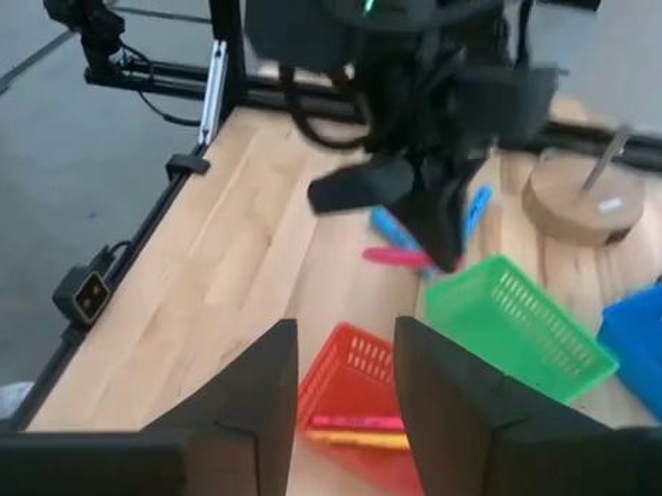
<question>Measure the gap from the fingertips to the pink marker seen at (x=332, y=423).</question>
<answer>0.337 m away.</answer>
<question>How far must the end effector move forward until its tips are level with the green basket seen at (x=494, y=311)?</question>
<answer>0.360 m or so.</answer>
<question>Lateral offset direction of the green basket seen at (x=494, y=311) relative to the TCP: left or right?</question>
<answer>Right, no doubt.</answer>
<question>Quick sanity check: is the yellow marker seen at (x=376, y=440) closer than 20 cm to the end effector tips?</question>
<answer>no</answer>
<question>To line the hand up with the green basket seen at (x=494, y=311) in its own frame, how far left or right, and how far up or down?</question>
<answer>Go 0.199 m to the right and 0.178 m down.</answer>
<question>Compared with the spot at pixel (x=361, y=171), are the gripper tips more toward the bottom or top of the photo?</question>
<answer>The gripper tips are nearer the bottom of the photo than the spot at pixel (x=361, y=171).</answer>
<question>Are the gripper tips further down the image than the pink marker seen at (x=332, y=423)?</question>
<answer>No.</answer>
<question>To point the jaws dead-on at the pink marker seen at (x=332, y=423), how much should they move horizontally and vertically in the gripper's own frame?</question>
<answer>The sideways and vertical offset from the gripper's axis to the pink marker seen at (x=332, y=423) is 0.014 m to the right and 0.233 m down.</answer>
